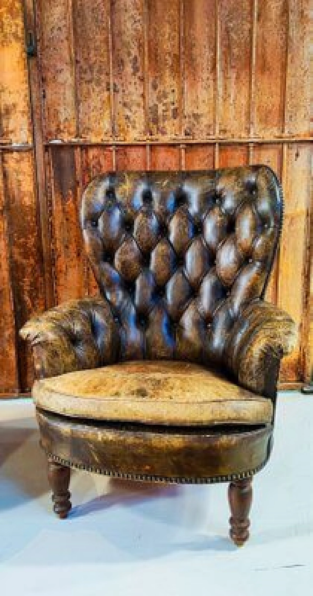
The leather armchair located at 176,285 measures 0.60 metres across.
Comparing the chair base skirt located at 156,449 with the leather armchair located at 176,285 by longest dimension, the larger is the leather armchair.
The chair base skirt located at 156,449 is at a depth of 1.60 metres.
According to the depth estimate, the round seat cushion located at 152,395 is 1.61 metres from the camera.
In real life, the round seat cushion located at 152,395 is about 0.56 metres long.
